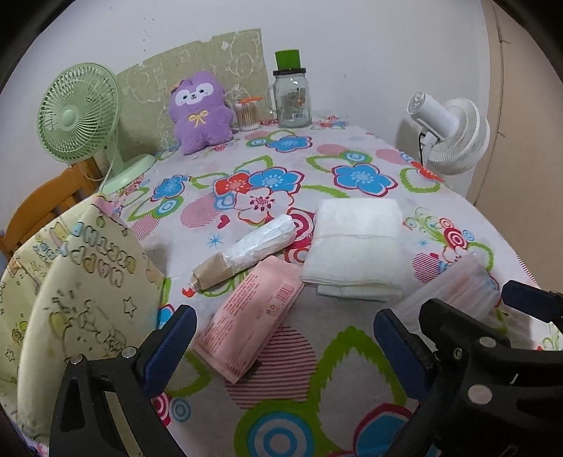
i need the depth for the surface at (x=297, y=307)
Use cm. Leave out the unit.

14.6

Looking from the camera, how much further away is the surface at (x=319, y=118) than the surface at (x=311, y=270) (cm)? Leave out the unit.

34.8

Which has more distance from the camera: the surface at (x=154, y=381) or the surface at (x=245, y=239)?

surface at (x=245, y=239)

What's the camera depth reading for the surface at (x=463, y=310) (cm)? Leave out the unit.

11.7

